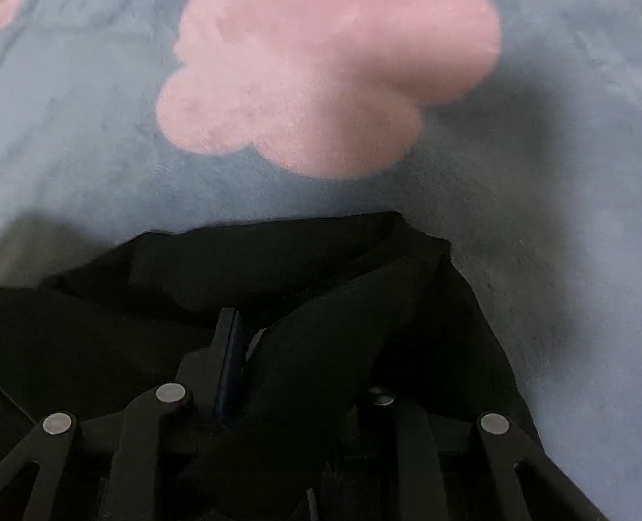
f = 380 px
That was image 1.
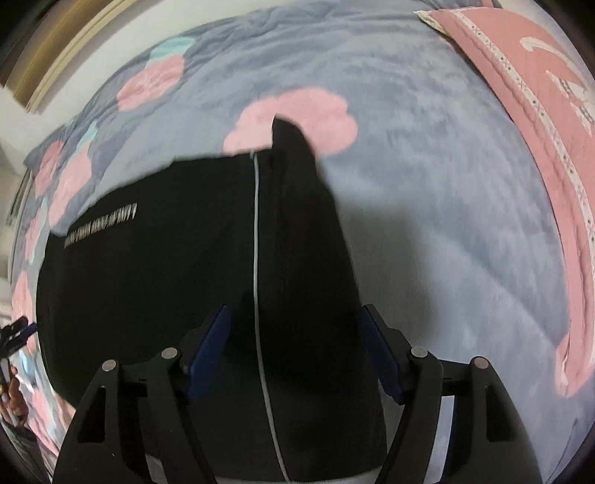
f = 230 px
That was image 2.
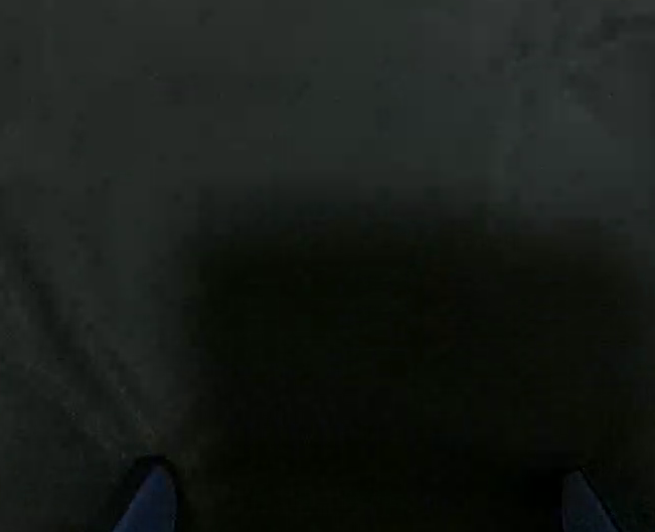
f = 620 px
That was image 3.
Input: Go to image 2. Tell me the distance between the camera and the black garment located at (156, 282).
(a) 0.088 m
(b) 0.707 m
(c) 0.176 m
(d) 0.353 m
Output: c
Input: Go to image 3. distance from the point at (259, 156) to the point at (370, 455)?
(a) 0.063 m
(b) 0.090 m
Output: a
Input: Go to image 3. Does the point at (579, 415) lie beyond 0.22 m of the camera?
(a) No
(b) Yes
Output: a
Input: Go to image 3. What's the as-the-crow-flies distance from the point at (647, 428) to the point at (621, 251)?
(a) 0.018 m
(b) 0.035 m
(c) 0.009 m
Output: b
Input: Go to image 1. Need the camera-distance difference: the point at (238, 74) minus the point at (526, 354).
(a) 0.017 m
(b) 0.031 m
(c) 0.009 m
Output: b
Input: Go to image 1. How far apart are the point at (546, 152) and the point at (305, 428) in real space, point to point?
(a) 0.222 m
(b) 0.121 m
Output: b
